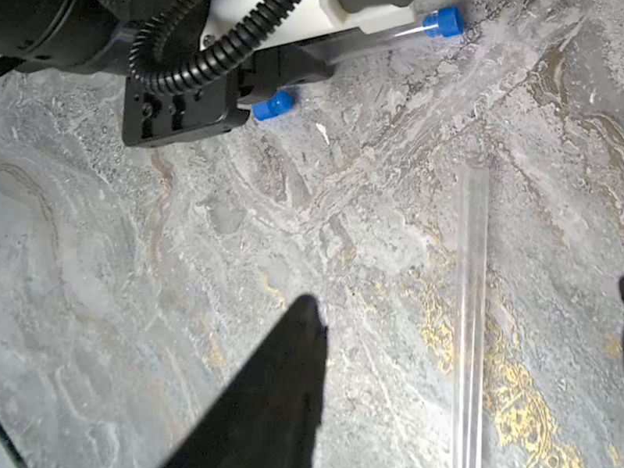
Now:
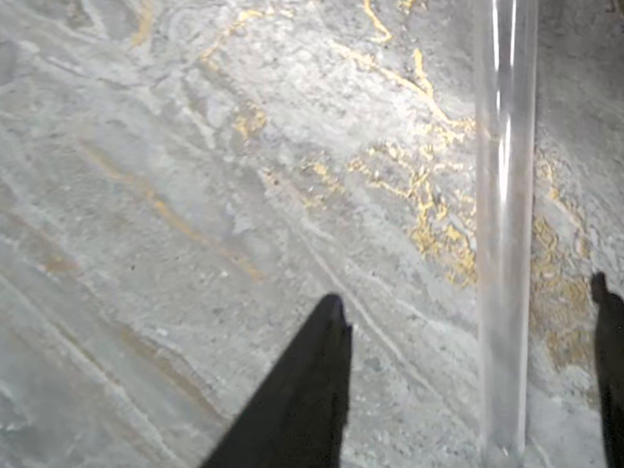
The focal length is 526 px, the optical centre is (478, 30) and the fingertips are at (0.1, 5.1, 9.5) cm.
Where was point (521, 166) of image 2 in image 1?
[482, 281]
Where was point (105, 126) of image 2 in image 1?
[274, 258]
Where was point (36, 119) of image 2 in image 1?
[240, 253]
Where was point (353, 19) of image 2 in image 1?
[407, 196]
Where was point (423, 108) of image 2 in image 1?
[435, 245]
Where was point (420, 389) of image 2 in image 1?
out of view
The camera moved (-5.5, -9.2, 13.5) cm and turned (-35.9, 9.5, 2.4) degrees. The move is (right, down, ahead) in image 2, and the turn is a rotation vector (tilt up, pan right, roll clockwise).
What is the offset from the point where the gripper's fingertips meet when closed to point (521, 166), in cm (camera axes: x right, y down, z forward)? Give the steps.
Same point in image 1: (482, 281)
Lens distortion: small, but non-square pixels can throw off triangulation
Depth by eye ≈ 14.1 cm
Right of the camera ≈ 1.1 cm
Down from the camera ≈ 3.4 cm
From the fingertips = (right, down, depth) - fingertips = (1.1, 3.4, 14.1) - (0.1, 5.1, 9.5) = (1.0, -1.7, 4.6) cm
Would closing now pinch that exact spot? no
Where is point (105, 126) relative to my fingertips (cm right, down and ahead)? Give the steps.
Same point in image 1: (274, 258)
Lens distortion: small, but non-square pixels can throw off triangulation
Depth by eye ≈ 15.6 cm
Right of the camera ≈ -11.1 cm
Down from the camera ≈ 2.7 cm
From the fingertips = (right, down, depth) - fingertips = (-11.1, 2.7, 15.6) - (0.1, 5.1, 9.5) = (-11.2, -2.4, 6.1) cm
Would closing now pinch that exact spot? no
